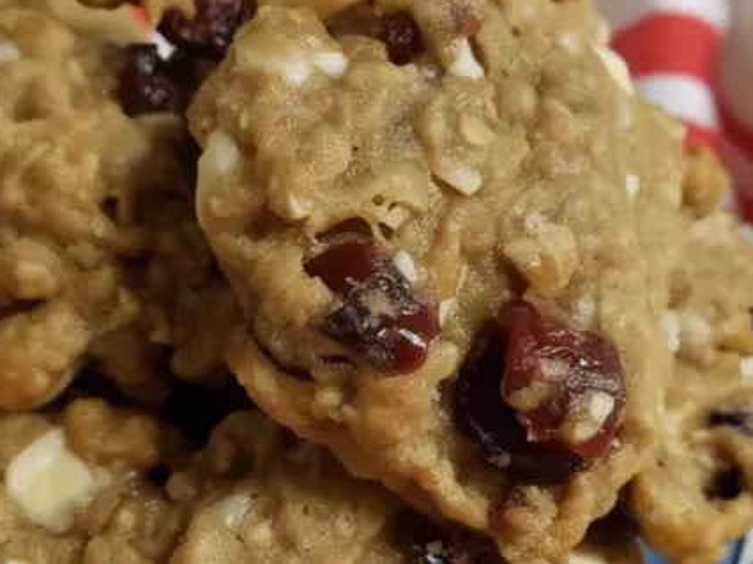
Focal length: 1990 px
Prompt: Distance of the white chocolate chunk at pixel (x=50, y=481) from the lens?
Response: I'd say 199 mm.

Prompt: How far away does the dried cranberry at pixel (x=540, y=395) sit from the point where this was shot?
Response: About 186 mm from the camera.

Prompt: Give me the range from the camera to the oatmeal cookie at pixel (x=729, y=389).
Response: It's roughly 214 mm from the lens.

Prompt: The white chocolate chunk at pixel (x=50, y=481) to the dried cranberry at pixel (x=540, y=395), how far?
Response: 50 mm or so.

